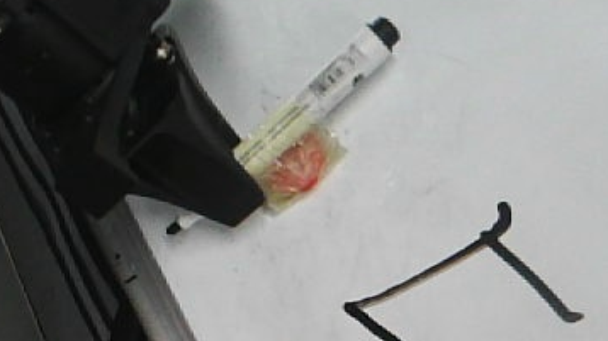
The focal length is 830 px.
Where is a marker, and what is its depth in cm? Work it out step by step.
Position in the image: (369, 51)
Edge pixels: (244, 166), (394, 26)
Span in the image = sqrt((394 - 244)**2 + (166 - 26)**2) = 205 px
Real span ~ 8.3 cm
Depth = focal length * real span / span in the image = 830 * 8.3 / 205 = 33.6 cm
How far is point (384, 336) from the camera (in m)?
0.326
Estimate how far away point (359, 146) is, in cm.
35.0
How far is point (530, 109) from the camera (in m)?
0.318
